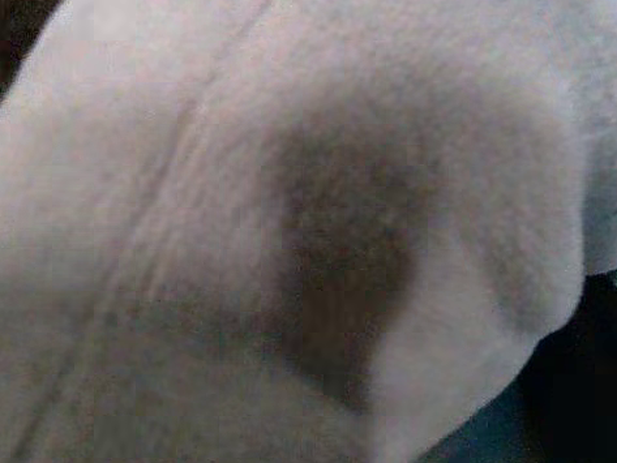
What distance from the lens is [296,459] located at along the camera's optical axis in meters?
0.057

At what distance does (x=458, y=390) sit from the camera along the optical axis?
0.061 m

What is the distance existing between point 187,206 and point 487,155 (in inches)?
1.21

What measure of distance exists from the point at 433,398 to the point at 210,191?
3.4cm

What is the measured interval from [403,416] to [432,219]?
0.023 m

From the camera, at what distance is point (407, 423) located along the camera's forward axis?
0.061 m

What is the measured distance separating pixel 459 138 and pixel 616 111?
0.062ft

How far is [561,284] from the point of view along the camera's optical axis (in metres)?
0.060

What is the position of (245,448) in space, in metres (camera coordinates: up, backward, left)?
(-0.023, -0.056, 0.007)

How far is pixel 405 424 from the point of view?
0.061m

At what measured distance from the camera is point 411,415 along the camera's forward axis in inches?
2.37

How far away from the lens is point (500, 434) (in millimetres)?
79

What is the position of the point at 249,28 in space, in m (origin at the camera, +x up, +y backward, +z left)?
(0.021, -0.055, 0.006)

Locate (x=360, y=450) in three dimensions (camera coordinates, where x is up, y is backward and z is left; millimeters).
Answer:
(-24, -59, -6)

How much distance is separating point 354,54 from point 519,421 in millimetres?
59

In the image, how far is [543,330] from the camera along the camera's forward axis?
0.063 m

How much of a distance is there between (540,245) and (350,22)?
30 millimetres

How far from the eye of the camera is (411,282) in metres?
0.055
